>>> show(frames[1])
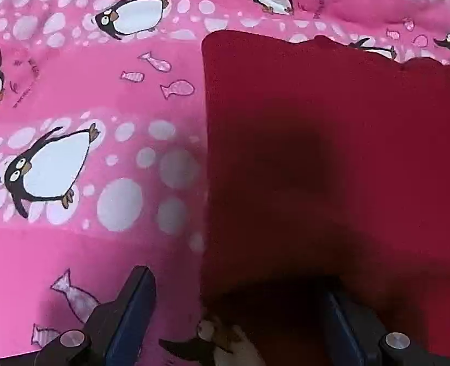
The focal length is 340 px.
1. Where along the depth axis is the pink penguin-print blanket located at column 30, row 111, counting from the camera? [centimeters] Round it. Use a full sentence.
Looking through the camera, the pink penguin-print blanket located at column 30, row 111 is about 17 centimeters away.
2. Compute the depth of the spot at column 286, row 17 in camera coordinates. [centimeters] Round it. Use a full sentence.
The spot at column 286, row 17 is at a depth of 24 centimeters.
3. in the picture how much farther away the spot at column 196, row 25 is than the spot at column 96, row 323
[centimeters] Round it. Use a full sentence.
The difference in camera distance, the spot at column 196, row 25 minus the spot at column 96, row 323, is 14 centimeters.
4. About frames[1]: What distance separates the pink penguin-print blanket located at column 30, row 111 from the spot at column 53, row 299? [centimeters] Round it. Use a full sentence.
The pink penguin-print blanket located at column 30, row 111 and the spot at column 53, row 299 sit about 12 centimeters from each other.
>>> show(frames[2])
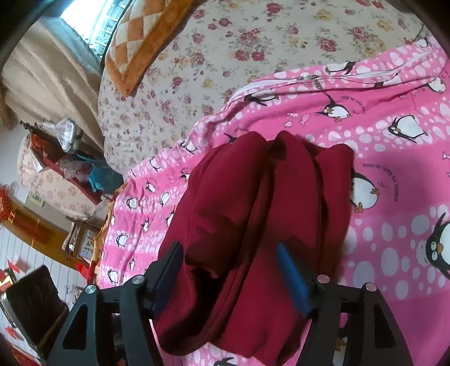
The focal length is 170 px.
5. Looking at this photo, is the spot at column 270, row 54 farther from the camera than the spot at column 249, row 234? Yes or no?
yes
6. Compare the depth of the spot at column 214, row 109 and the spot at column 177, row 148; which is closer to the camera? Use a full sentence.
Of the spot at column 177, row 148 and the spot at column 214, row 109, the one nearer the lens is the spot at column 214, row 109.
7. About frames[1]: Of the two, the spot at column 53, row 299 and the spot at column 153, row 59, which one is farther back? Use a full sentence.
Measured from the camera, the farther of the spot at column 53, row 299 and the spot at column 153, row 59 is the spot at column 153, row 59.
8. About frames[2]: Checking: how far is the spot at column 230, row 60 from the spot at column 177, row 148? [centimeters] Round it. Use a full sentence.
A straight line from the spot at column 230, row 60 to the spot at column 177, row 148 would be 23 centimeters long.
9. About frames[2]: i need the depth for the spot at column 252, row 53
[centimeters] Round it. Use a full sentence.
The camera is separated from the spot at column 252, row 53 by 23 centimeters.
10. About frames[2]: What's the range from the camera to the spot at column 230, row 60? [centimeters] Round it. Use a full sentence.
The z-distance from the camera to the spot at column 230, row 60 is 26 centimeters.
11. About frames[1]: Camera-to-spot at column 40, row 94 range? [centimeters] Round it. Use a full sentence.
The camera is separated from the spot at column 40, row 94 by 18 centimeters.
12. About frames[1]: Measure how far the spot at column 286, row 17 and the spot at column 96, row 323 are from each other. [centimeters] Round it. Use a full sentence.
The direct distance between the spot at column 286, row 17 and the spot at column 96, row 323 works out to 25 centimeters.
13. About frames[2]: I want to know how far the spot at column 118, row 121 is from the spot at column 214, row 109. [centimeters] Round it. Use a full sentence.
The straight-line distance between the spot at column 118, row 121 and the spot at column 214, row 109 is 45 centimeters.
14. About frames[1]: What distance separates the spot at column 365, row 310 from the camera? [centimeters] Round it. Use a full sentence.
The spot at column 365, row 310 appears at a camera distance of 9 centimeters.
